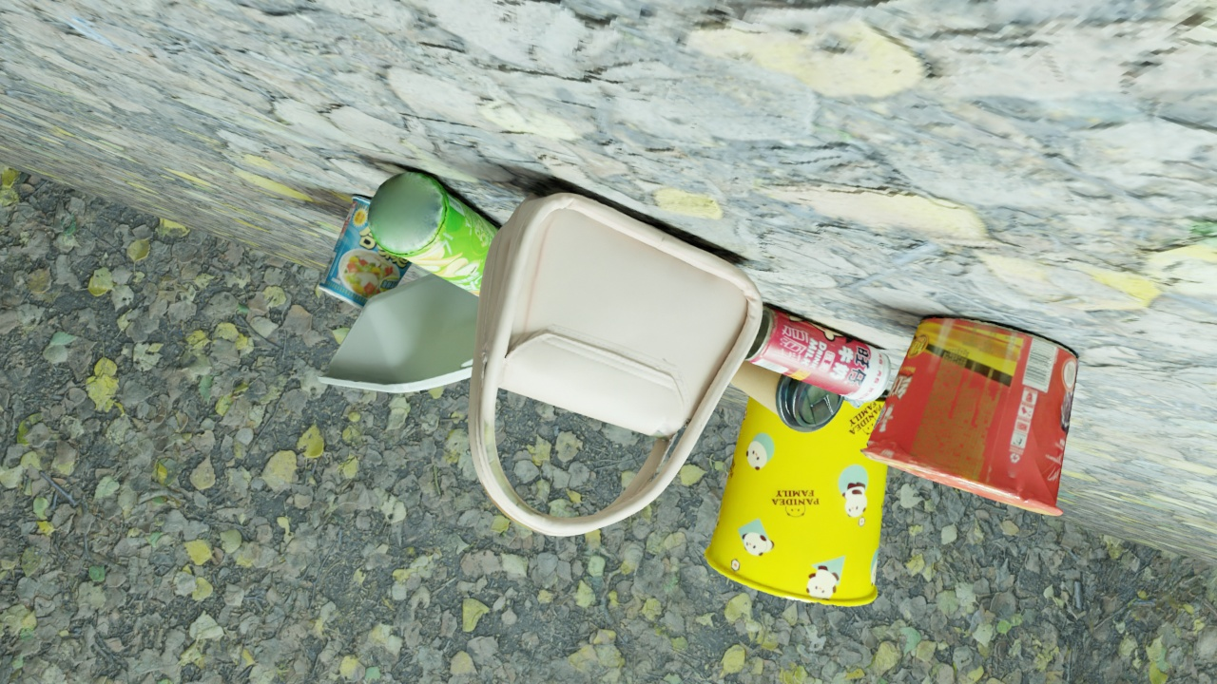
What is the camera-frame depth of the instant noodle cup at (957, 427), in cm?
61.7
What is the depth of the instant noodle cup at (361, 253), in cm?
96.8
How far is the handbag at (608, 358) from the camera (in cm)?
63.0
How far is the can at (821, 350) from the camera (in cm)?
80.5
